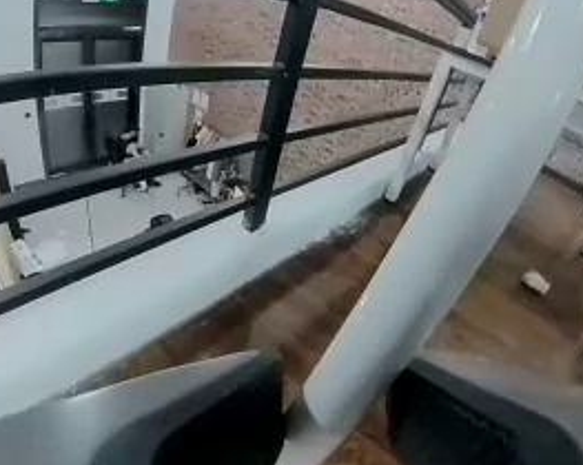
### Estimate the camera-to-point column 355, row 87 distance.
3.79 m

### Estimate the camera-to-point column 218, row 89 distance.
5.23 m

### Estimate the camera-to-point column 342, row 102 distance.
3.98 m

